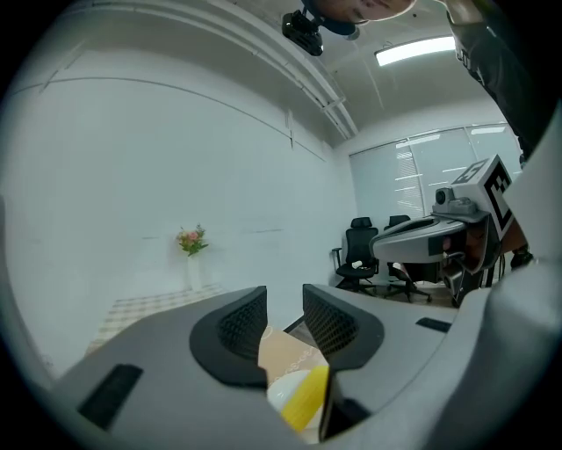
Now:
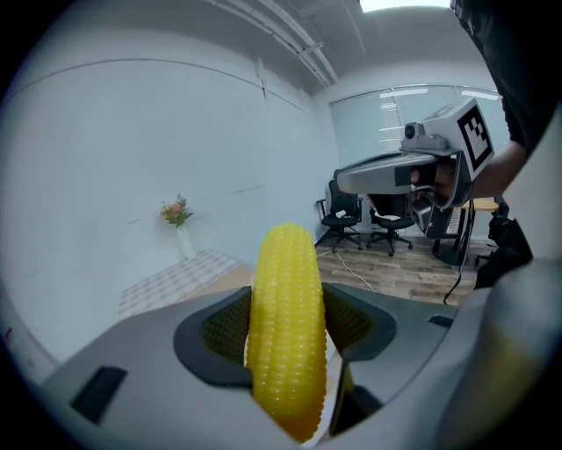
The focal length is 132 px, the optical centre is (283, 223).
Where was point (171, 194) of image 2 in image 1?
[190, 223]
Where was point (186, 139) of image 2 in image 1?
[216, 174]
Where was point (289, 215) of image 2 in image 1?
[303, 262]
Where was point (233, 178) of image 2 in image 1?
[253, 218]
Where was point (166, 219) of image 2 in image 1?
[180, 244]
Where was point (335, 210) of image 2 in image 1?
[351, 260]
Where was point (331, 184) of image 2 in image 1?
[349, 233]
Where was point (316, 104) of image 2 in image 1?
[337, 155]
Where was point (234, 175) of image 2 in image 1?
[254, 215]
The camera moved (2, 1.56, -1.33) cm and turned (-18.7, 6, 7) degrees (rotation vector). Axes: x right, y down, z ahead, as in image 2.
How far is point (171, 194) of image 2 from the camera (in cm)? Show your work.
In image 1: (190, 223)
Lens distortion: too large to triangulate
Depth by eye ≈ 59.8 cm
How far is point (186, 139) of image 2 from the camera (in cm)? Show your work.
In image 1: (216, 174)
Lens distortion: too large to triangulate
Depth by eye ≈ 61.6 cm
